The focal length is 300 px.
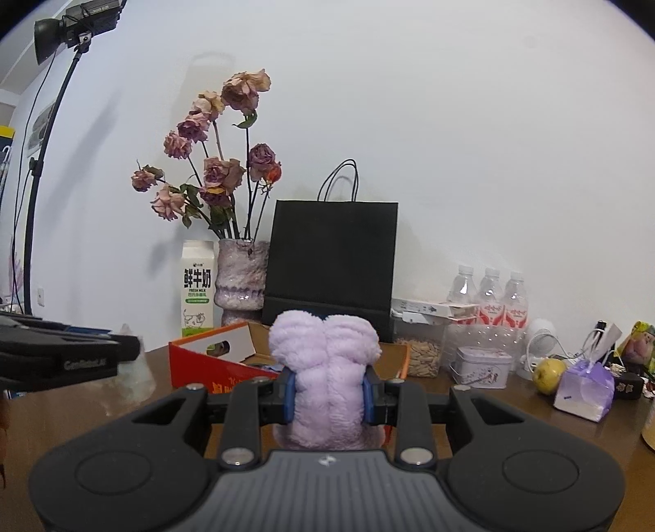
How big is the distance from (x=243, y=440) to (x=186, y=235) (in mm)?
832

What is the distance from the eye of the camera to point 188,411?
73 mm

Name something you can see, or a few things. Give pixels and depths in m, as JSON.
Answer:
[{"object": "fluffy lilac plush", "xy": [327, 368], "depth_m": 0.123}]

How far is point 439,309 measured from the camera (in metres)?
0.51

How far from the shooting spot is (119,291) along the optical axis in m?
0.85

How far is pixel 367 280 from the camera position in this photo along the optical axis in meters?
0.56

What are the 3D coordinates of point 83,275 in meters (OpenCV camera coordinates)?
(-0.956, -0.079, 0.902)

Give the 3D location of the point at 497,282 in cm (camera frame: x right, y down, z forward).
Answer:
(36.9, -2.9, 59.4)

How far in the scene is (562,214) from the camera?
0.56 meters

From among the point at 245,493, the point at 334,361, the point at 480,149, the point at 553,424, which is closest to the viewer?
the point at 245,493

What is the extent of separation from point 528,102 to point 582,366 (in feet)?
2.14

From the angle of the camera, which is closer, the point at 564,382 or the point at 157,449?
the point at 157,449

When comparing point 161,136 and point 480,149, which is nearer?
point 480,149

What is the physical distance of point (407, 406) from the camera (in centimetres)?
8.2

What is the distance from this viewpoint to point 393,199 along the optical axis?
0.65 m

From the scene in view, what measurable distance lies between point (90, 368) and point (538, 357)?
0.71 m

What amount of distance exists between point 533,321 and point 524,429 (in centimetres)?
64.7

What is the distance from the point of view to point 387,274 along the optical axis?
541mm
